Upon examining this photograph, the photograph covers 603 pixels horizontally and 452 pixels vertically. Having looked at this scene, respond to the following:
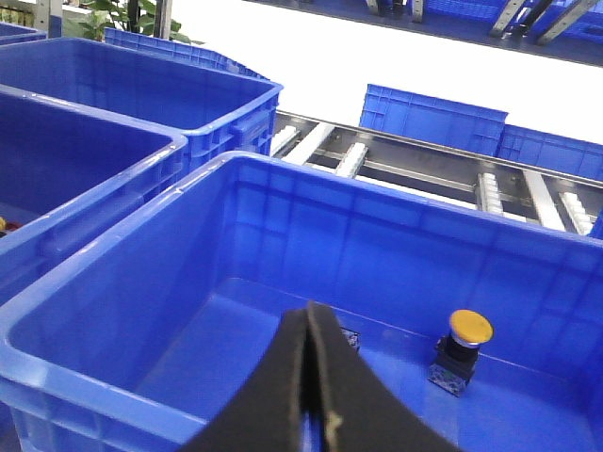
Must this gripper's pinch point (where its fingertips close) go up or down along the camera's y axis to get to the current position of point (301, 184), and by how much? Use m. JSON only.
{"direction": "up", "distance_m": 0.064}

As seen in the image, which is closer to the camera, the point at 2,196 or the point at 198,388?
the point at 198,388

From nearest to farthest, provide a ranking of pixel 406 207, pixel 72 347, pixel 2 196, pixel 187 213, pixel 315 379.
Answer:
1. pixel 315 379
2. pixel 72 347
3. pixel 187 213
4. pixel 406 207
5. pixel 2 196

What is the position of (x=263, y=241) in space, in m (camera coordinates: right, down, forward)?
(-0.045, 0.027, 0.498)

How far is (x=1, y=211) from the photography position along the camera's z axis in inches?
22.37

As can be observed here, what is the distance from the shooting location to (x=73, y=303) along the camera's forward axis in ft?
0.92

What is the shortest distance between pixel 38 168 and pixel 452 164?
31.64 inches

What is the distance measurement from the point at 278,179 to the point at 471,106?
0.83 meters

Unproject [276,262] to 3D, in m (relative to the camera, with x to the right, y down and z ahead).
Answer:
(-0.032, 0.050, 0.504)

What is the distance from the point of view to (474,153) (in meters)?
1.02

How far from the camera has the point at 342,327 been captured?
0.48 meters

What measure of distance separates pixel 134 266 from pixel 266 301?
0.637 ft

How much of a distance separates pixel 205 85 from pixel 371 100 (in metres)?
0.55

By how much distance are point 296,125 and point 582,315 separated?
790mm

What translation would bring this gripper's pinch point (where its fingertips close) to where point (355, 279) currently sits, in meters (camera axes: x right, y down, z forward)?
(0.052, 0.034, 0.367)

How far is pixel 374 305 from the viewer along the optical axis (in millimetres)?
490

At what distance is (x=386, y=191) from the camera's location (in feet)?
1.44

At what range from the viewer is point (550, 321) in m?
0.44

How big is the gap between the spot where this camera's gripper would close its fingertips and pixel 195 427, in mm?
127

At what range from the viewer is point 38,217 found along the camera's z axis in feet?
1.86

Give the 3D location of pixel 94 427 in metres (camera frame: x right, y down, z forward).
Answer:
(-0.102, 0.102, 0.225)

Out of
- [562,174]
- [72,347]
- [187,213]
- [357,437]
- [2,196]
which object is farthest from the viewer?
[562,174]

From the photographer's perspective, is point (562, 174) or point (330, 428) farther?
point (562, 174)

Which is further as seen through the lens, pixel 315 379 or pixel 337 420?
pixel 315 379

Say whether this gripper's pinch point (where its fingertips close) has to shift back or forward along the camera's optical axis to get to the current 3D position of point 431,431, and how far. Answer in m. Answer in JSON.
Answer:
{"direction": "back", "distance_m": 0.052}

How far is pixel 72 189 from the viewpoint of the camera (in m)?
0.54

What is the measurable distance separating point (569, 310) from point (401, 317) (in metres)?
0.15
